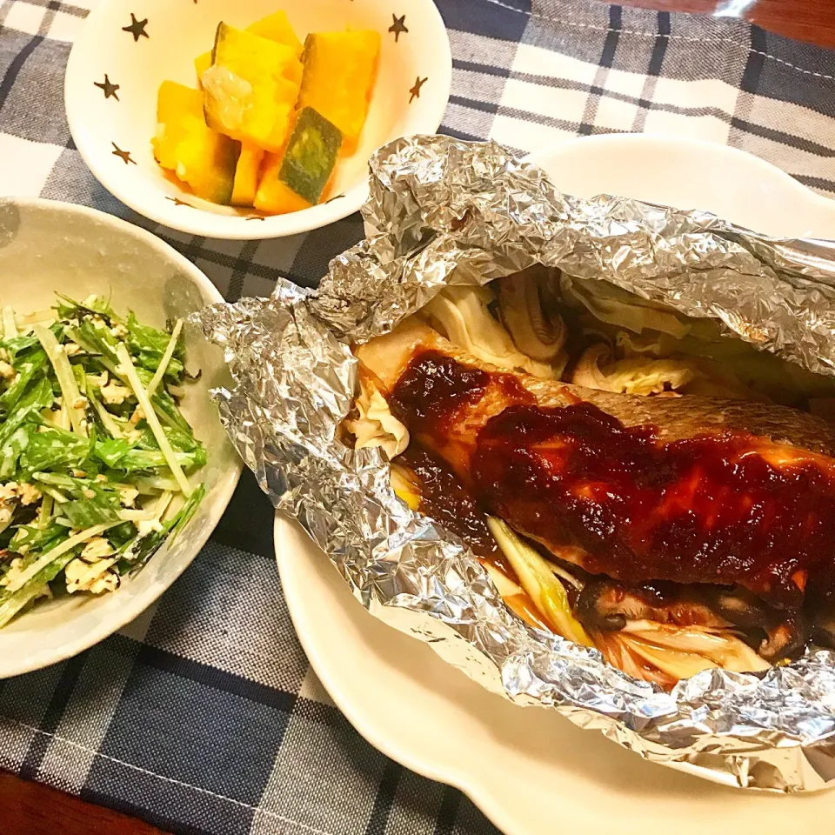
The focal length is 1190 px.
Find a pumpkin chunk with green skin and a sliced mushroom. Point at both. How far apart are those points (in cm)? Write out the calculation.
Pumpkin chunk with green skin: at (250, 88), depth: about 39.5 cm
Sliced mushroom: at (643, 605), depth: about 35.7 cm
Difference across the image: about 20.6 cm
Depth difference = 39.5 - 35.7 = 3.8 cm
Straight-line distance = sqrt(difference across the image^2 + depth difference^2) = sqrt(20.6^2 + 3.8^2) = 20.9 cm
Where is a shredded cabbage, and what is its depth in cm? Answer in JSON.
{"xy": [479, 330], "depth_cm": 37.7}
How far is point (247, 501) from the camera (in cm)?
39.3
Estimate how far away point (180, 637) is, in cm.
37.9
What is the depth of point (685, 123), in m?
0.458
